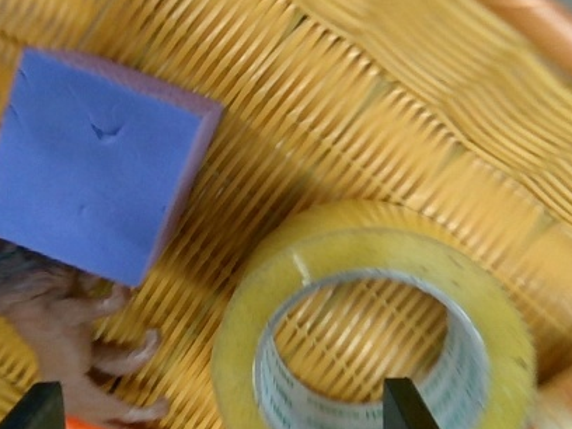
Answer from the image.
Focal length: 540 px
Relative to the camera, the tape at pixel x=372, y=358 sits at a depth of 0.23 meters.
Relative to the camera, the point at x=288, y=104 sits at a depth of 0.21 meters.
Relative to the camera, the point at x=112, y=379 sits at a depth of 0.23 meters.
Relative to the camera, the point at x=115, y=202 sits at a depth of 0.16 meters.
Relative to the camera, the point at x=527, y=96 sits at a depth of 0.17 meters.
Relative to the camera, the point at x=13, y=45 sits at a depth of 0.19 meters.
